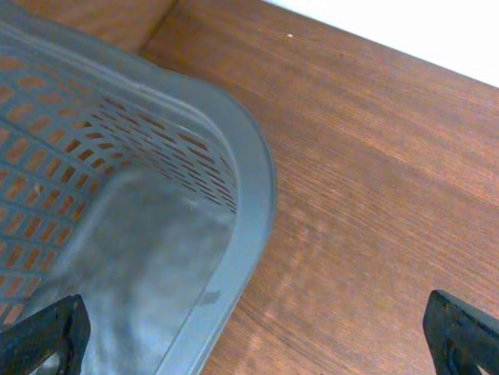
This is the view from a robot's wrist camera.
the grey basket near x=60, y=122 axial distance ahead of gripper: 26.7 centimeters.
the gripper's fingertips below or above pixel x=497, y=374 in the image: Above.
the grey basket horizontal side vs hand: Left.
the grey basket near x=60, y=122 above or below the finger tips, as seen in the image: Above.
